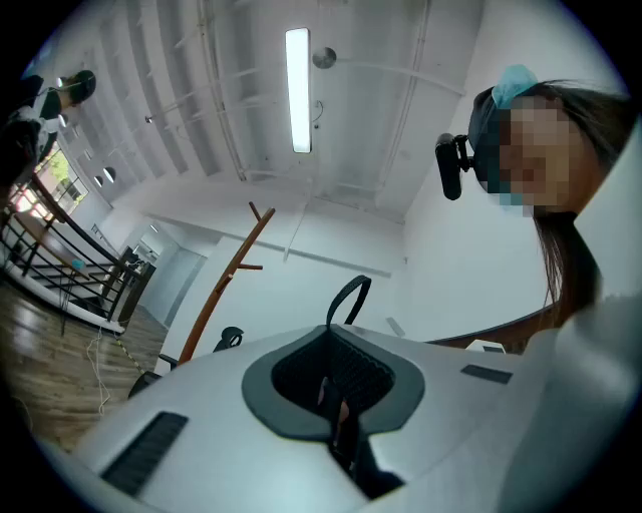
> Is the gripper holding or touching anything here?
I can't make out the gripper clearly enough to say it's holding or touching anything.
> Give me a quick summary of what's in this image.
A fisheye view of a white-walled indoor space with a pale table surface in front, a dark open-topped item with a loop on it, a wooden coat stand behind, and a person with a blurred face wearing a head-mounted device on the right.
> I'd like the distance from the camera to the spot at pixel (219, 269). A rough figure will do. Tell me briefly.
The camera is 5 feet from the spot at pixel (219, 269).
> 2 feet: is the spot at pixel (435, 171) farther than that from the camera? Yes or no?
yes
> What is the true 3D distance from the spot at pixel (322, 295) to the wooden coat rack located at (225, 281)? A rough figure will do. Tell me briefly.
roughly 4 feet
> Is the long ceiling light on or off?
On
